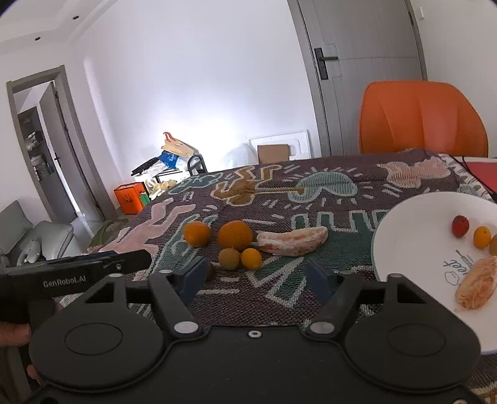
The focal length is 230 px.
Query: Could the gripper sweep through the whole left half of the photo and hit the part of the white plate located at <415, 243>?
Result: no
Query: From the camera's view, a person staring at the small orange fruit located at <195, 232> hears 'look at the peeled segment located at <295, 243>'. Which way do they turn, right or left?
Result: right
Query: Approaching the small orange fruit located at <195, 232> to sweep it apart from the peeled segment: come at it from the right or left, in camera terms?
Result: right
